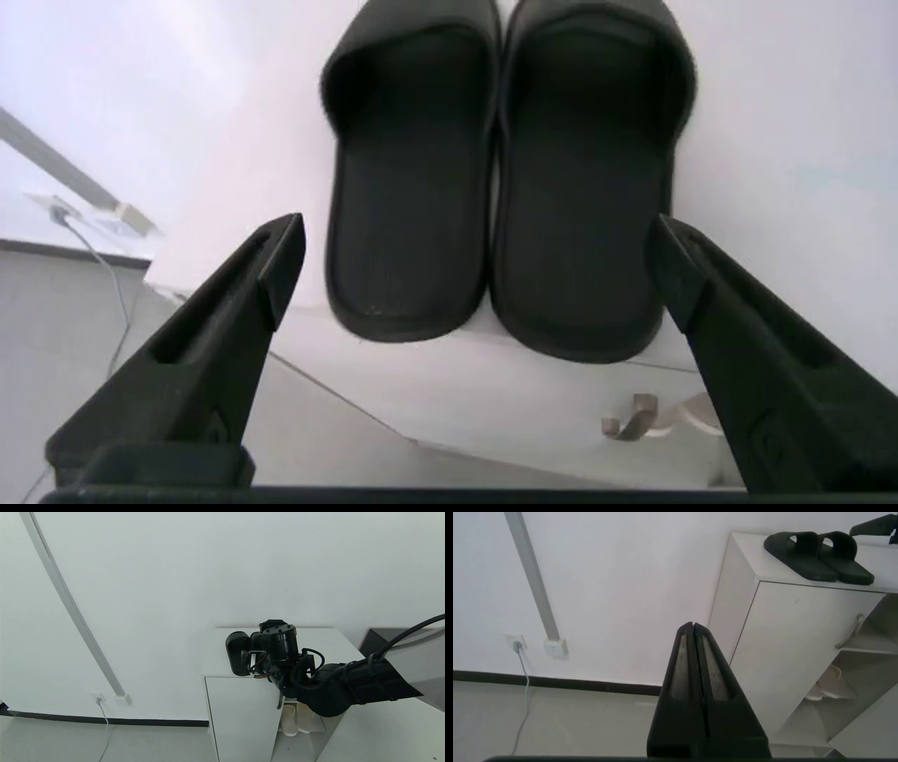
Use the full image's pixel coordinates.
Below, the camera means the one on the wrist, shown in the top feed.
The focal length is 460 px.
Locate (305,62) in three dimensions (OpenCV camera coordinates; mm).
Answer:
(-96, -128, 307)

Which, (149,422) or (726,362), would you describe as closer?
(149,422)

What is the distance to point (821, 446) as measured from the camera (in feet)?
0.22

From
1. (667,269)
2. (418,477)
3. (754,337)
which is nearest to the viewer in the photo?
(754,337)

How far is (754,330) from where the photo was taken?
83 millimetres

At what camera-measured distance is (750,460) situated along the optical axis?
83 mm

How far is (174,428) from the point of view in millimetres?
64

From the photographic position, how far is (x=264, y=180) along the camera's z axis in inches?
10.47

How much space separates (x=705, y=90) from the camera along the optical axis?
285 millimetres

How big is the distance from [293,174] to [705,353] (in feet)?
0.77

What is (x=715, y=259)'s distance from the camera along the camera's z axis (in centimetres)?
10.1

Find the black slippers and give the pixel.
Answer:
(562, 210)

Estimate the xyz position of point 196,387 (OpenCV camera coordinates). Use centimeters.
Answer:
(-3.9, 2.1, 7.1)

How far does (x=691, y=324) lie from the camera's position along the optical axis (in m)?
0.10

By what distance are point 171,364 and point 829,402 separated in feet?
0.34

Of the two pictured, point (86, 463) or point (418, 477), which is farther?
point (418, 477)

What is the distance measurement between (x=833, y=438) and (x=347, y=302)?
176mm
